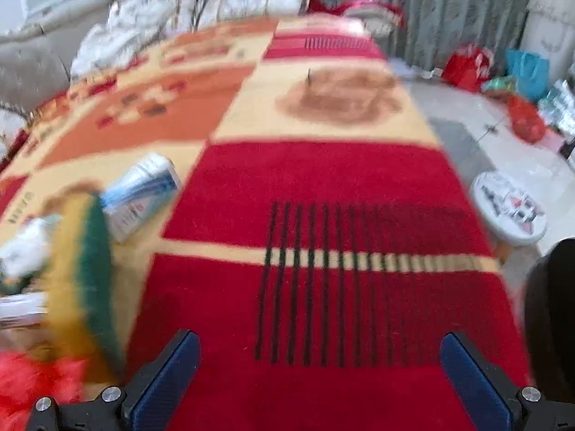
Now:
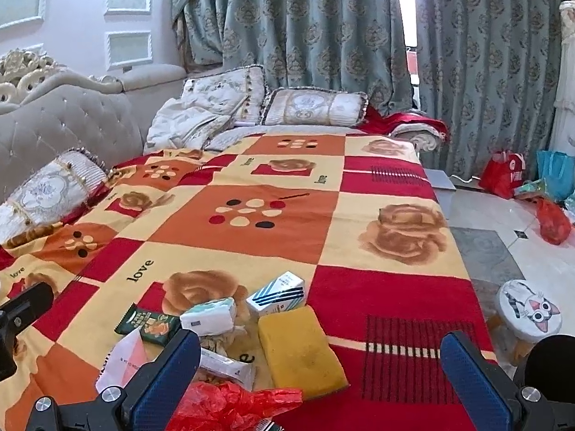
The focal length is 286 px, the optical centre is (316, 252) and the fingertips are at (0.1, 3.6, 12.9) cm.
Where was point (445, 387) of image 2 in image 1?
[412, 335]
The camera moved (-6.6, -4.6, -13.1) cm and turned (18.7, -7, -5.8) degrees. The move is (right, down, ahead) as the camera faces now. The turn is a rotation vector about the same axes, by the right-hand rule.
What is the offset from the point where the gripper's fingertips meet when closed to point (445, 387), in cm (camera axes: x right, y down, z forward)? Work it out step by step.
Same point in image 1: (412, 335)
Lens distortion: too large to triangulate
Depth ≈ 24.4 cm
Right of the camera ≈ 13.0 cm
Down from the camera ≈ 13.7 cm
From the fingertips = (right, down, depth) - fingertips = (13.0, 13.7, 24.4) - (0.1, 3.6, 12.9) = (12.9, 10.1, 11.5) cm
Between the fingers? no
